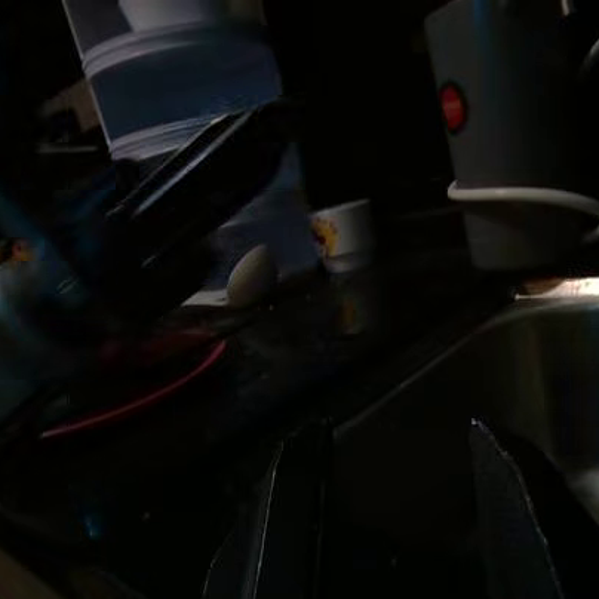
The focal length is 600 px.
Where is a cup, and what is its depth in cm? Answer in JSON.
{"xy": [349, 230], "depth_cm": 74.5}
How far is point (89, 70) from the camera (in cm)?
70.4
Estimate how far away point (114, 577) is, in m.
0.233
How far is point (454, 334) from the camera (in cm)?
48.5
